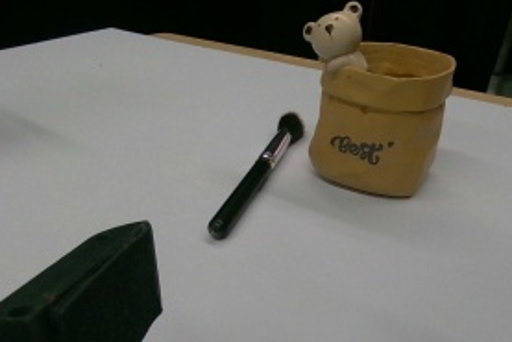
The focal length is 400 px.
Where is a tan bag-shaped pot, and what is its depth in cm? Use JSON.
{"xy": [374, 141], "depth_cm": 23.2}
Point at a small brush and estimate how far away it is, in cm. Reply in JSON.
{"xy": [228, 215], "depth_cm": 22.4}
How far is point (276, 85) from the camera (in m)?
0.435
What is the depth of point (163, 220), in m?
0.236
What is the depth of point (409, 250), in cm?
21.7
